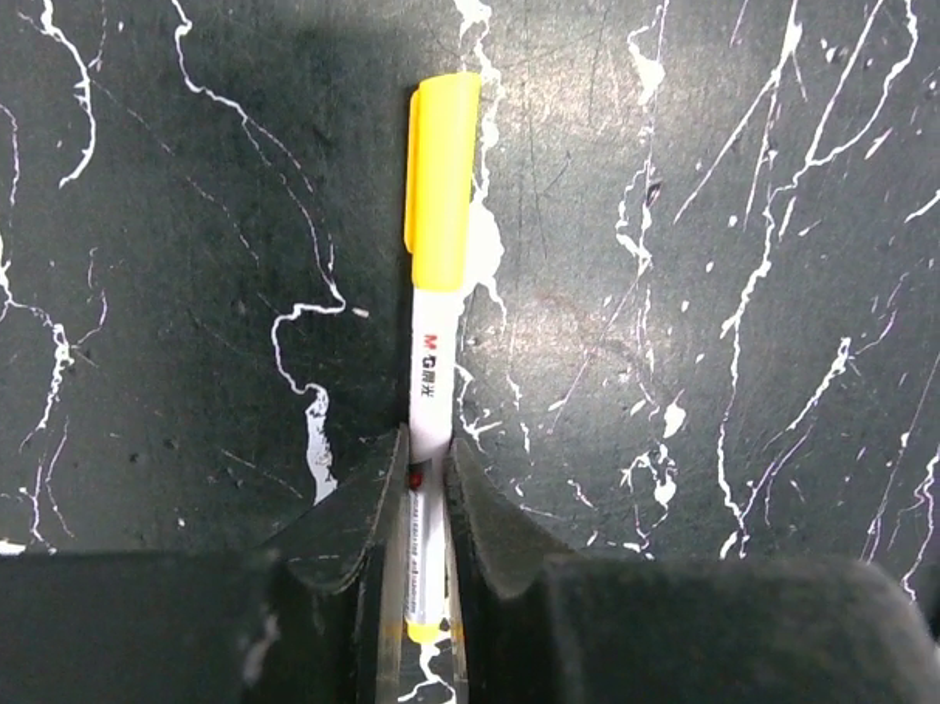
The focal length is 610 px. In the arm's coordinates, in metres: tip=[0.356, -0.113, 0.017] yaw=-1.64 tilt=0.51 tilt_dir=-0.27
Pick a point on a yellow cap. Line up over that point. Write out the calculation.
Yellow cap: pixel (446, 99)
Going straight down, the gripper lands at: (426, 444)
Gap right in the image ≈ 0.004 m
Gap up in the image ≈ 0.077 m
Image right, in the arm's axes = (cos(yaw), sin(yaw)) = (cos(-1.64), sin(-1.64)) = (-0.069, -0.998)
Image up, in the arm's axes = (-sin(yaw), cos(yaw)) = (0.998, -0.069)
Move = gap right × image right + gap up × image up = 0.004 × (-0.069, -0.998) + 0.077 × (0.998, -0.069) = (0.077, -0.009) m
Goal = tip + move = (0.356, -0.113) + (0.077, -0.009) = (0.433, -0.122) m
Distance to move = √(0.077² + (-0.009)²) = 0.078 m
Lined up to begin with (within 0.02 m)? 0.078 ≥ 0.02, so no
